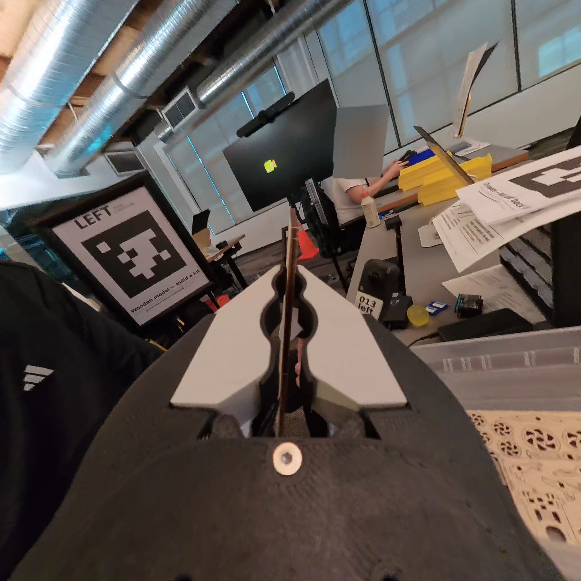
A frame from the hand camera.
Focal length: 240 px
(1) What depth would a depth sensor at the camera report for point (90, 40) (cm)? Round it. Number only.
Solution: 215
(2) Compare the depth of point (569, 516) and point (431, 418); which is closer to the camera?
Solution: point (431, 418)
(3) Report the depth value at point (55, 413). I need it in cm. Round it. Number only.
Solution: 30
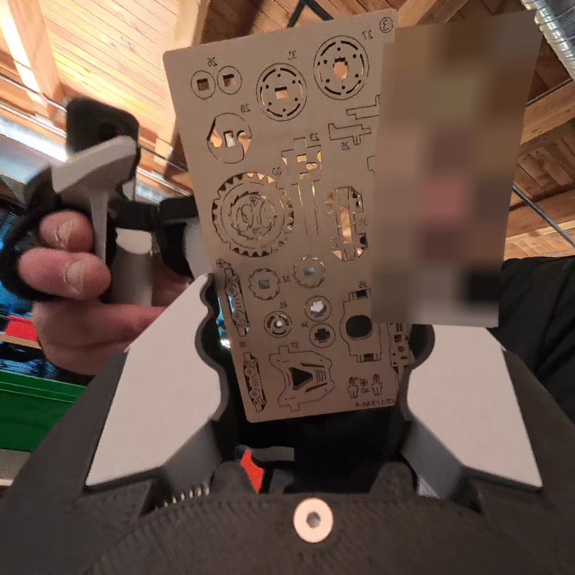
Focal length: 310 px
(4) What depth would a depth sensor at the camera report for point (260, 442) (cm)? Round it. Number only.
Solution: 52
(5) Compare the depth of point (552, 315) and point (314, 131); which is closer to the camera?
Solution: point (314, 131)
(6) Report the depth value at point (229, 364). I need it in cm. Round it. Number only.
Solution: 37
